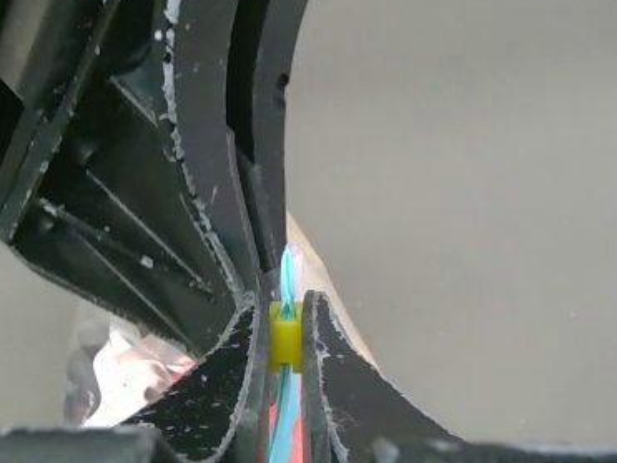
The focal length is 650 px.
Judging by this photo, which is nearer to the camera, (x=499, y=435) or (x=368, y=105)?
(x=499, y=435)

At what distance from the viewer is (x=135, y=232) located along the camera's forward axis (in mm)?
159

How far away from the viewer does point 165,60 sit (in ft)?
0.372

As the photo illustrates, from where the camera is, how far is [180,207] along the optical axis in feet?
0.494

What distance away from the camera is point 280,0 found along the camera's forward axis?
13.5cm

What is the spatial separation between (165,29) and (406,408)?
2.85 inches

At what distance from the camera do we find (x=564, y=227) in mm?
530

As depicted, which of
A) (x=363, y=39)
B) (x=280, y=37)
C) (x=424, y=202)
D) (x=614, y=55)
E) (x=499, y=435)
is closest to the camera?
(x=280, y=37)

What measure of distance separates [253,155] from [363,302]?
31.2cm

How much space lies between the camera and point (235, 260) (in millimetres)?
150

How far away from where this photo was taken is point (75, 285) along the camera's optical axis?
0.542ft

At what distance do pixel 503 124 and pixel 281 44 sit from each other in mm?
452

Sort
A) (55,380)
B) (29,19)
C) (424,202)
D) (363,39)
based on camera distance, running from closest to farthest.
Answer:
(29,19) → (55,380) → (424,202) → (363,39)

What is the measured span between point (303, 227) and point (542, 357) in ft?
0.645

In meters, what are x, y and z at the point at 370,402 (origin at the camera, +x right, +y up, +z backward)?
(0.008, -0.023, -0.087)

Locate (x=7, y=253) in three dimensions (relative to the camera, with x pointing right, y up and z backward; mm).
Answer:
(-186, -14, -401)

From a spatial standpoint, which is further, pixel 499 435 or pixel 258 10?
pixel 499 435

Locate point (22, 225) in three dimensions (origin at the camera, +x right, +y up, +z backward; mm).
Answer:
(-70, 1, -159)

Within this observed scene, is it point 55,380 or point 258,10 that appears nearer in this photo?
point 258,10

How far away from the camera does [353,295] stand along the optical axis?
452mm

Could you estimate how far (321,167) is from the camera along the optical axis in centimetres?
49.1

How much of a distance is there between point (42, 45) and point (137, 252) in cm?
5.8

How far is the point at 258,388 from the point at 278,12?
8.2 centimetres
